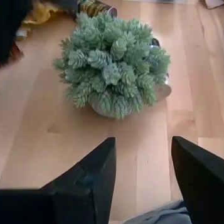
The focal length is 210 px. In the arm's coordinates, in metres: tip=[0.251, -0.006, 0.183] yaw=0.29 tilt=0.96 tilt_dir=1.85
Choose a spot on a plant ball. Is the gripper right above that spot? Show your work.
Plant ball: pixel (113, 63)
Where the gripper would land: (126, 208)
Gap right in the picture ≈ -0.019 m
Gap up in the picture ≈ 0.135 m
Picture right, in the arm's axes = (cos(yaw), sin(yaw)) = (cos(0.29), sin(0.29)) = (0.958, 0.286)
Picture up, in the arm's axes = (-sin(yaw), cos(yaw)) = (-0.286, 0.958)
Move = gap right × picture right + gap up × picture up = -0.019 × (0.958, 0.286) + 0.135 × (-0.286, 0.958) = (-0.057, 0.124) m
Goal = tip + move = (0.251, -0.006) + (-0.057, 0.124) = (0.194, 0.118) m
Length of the move = √((-0.057)² + 0.124²) = 0.136 m
Lined up (within 0.02 m)? 0.136 ≥ 0.02, so no
